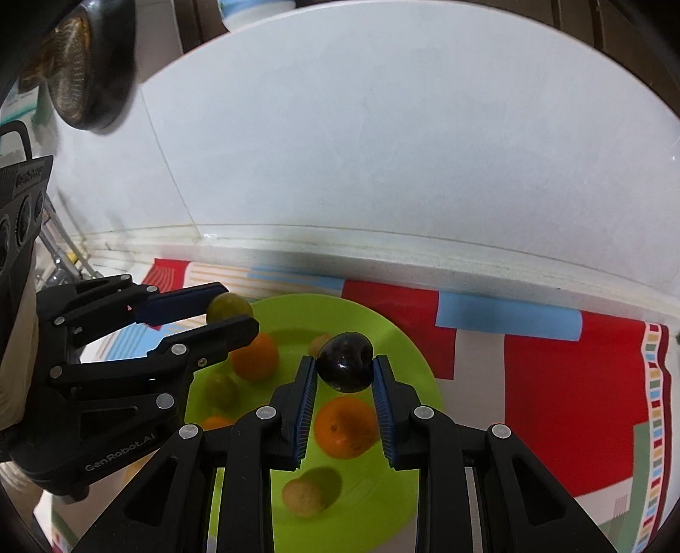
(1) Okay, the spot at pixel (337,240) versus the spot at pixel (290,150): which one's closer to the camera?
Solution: spot at pixel (290,150)
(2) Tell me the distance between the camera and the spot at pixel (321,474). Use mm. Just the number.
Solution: 145
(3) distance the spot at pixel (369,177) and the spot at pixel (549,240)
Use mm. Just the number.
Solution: 157
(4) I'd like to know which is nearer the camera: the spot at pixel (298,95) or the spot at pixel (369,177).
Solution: spot at pixel (298,95)
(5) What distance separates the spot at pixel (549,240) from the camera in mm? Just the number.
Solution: 164
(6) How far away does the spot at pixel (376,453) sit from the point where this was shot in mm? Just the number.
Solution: 148
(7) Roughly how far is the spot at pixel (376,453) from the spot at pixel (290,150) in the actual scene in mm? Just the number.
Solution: 223
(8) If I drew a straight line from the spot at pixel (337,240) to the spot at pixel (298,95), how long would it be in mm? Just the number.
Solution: 128
